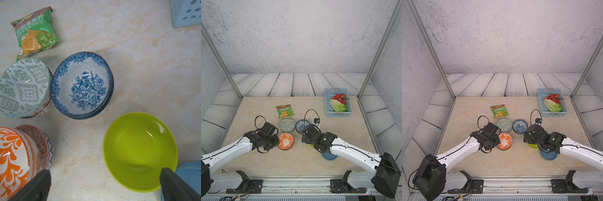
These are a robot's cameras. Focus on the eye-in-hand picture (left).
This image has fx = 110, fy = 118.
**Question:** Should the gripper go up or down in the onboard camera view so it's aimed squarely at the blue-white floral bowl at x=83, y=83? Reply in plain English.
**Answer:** I'd say up.

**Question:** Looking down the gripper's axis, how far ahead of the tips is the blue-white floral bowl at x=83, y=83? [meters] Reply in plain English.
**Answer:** Roughly 0.171 m.

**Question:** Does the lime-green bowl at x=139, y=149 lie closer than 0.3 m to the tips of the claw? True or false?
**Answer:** True.

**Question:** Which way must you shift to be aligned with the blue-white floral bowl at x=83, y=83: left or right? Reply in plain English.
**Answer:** Hmm, left.

